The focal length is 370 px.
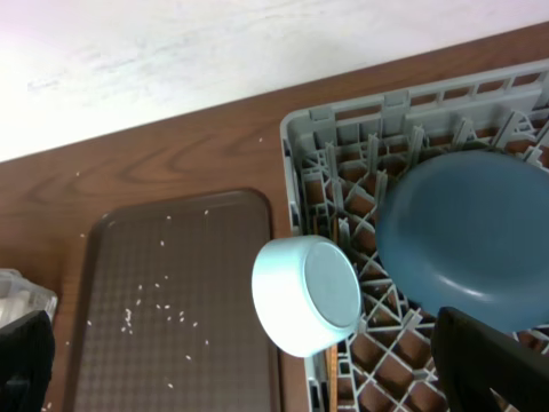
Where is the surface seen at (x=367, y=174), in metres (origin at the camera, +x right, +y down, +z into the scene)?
(0.128, -0.044, 0.528)

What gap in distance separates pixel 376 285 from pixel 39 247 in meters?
0.55

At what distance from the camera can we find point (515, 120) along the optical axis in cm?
49.9

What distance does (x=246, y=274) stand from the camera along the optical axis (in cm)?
51.6

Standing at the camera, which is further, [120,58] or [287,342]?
[120,58]

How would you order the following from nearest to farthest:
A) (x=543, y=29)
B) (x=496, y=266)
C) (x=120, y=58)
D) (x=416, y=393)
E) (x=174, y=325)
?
1. (x=496, y=266)
2. (x=416, y=393)
3. (x=174, y=325)
4. (x=120, y=58)
5. (x=543, y=29)

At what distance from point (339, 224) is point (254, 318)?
0.17 metres

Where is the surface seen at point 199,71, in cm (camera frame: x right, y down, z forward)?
(-12.1, -21.7, 58.9)

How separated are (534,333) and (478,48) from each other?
1.392 feet

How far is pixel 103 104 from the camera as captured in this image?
0.62 m

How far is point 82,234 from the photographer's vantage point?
0.60 m

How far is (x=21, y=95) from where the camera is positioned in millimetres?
579

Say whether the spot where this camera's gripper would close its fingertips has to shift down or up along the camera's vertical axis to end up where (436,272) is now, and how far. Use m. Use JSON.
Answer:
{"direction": "down", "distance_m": 0.030}

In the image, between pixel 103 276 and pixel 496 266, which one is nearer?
pixel 496 266

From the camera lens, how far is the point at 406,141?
1.751 feet

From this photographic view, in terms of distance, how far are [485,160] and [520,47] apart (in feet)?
0.98

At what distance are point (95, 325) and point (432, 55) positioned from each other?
2.191 feet

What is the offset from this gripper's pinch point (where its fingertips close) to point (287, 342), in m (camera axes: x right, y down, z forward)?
(0.020, 0.089, 0.242)

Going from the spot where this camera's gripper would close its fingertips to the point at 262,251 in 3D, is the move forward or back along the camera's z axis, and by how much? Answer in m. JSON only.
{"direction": "forward", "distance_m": 0.267}

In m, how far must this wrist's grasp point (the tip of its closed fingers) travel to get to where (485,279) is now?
0.34

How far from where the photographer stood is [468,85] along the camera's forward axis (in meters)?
0.47

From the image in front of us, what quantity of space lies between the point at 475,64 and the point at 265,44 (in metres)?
0.32

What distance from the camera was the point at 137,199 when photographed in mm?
610

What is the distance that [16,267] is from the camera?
60.2 centimetres

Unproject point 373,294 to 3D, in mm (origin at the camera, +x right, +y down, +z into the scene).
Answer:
(120, 109, 467)

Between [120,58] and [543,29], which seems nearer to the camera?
[120,58]

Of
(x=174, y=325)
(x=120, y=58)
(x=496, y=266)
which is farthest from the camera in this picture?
(x=120, y=58)
